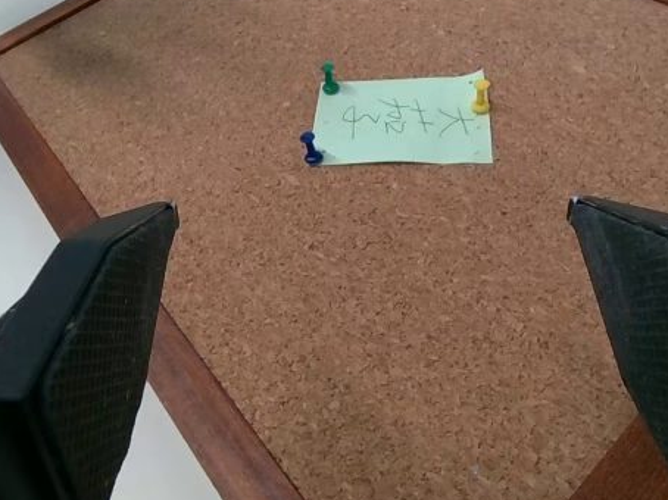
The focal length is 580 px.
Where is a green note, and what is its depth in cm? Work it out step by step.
Location: (405, 121)
Opposite edges: (312, 130), (488, 117)
Size in the image = √((488 - 312)² + (130 - 117)²) = 176 px
Real size ≈ 7.5 cm
Depth = focal length · real size / size in the image = 580 · 7.5 / 176 = 24.7 cm
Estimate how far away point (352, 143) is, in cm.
24.5
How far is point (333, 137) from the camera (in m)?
0.249
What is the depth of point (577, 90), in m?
0.243
